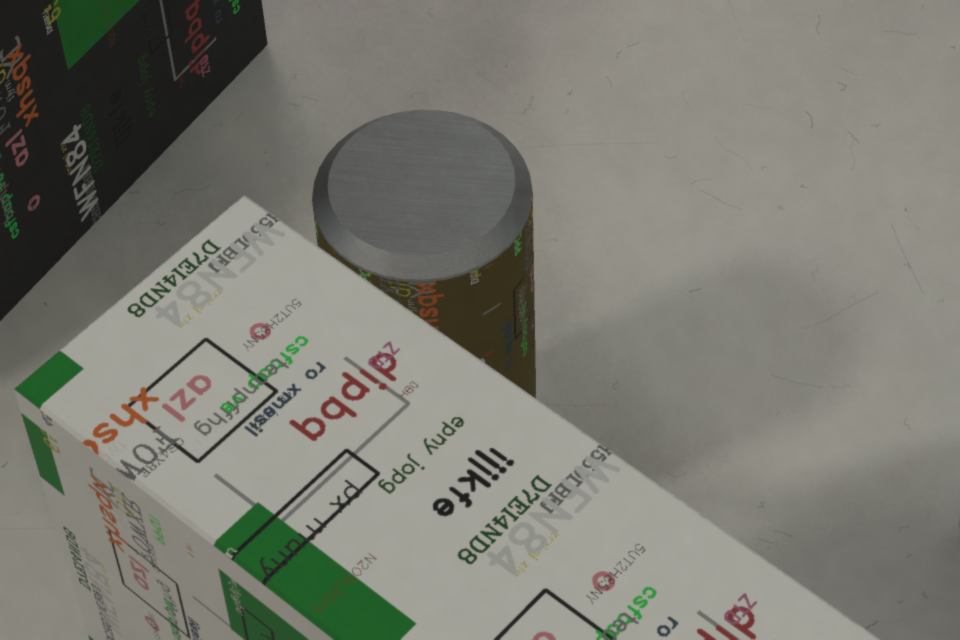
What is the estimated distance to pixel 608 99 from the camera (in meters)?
0.80

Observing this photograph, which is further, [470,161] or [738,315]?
[738,315]

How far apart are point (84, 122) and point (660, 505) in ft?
1.11

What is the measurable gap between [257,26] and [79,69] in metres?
0.09

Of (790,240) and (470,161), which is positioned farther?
(790,240)

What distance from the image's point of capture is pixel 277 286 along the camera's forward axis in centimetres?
48.7

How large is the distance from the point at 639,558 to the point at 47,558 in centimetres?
29.9

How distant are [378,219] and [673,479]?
154mm

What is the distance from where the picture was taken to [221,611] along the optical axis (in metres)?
0.47

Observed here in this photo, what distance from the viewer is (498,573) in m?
0.45

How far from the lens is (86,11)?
2.365 ft

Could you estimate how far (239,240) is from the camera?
0.49 metres

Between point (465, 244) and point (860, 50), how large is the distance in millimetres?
257

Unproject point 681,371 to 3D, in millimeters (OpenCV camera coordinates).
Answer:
(58, 15, 739)

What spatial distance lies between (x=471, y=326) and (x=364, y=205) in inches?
1.56

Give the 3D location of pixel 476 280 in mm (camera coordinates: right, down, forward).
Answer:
(-1, -9, 604)

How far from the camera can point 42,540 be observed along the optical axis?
0.71 m

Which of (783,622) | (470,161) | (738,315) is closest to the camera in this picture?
(783,622)

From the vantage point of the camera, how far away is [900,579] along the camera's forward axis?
2.283 feet

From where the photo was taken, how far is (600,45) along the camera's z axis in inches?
32.16

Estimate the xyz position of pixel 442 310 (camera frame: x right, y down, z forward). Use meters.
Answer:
(-0.009, -0.002, 0.608)

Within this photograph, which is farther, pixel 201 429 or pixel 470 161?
pixel 470 161

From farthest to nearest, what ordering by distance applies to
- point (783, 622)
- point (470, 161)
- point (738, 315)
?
point (738, 315), point (470, 161), point (783, 622)
